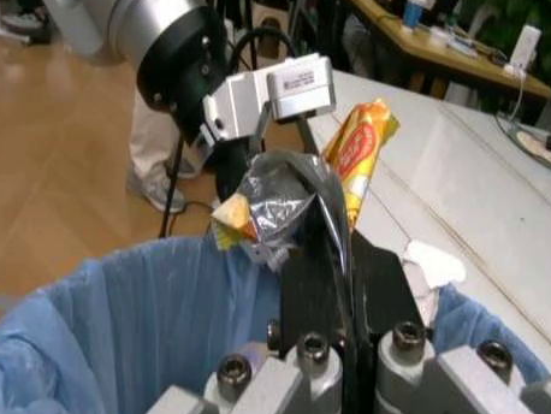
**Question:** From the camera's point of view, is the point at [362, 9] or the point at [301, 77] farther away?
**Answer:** the point at [362, 9]

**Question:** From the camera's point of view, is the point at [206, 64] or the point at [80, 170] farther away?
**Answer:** the point at [80, 170]

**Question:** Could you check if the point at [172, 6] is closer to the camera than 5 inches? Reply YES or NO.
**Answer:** NO

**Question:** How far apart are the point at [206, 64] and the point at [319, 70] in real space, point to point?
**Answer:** 3.4 inches

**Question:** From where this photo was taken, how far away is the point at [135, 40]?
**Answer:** 11.7 inches

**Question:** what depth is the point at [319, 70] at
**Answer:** 10.4 inches

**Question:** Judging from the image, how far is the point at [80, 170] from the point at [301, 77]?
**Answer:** 65.0 inches

